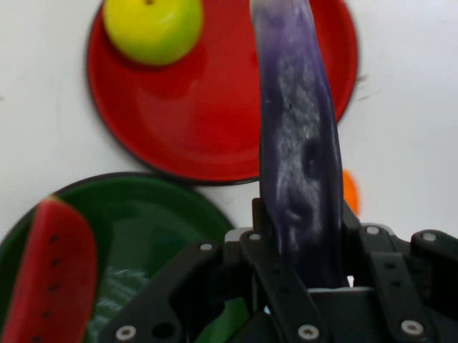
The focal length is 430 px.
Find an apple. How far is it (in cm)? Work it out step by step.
Pixel: (151, 28)
Edges: (106, 32), (200, 32)
Size in pixels = 200 - 106 = 94 px
Real size ≈ 8.0 cm
Depth = focal length * real size / size in pixels = 430 * 8.0 / 94 = 36.6 cm
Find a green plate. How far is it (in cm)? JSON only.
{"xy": [164, 221], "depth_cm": 36.8}
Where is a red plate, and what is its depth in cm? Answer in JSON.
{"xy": [193, 122], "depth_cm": 39.7}
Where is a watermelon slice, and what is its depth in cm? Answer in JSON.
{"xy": [49, 278], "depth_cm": 30.8}
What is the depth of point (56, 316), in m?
0.318
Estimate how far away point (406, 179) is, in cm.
39.3
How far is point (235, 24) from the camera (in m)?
0.420
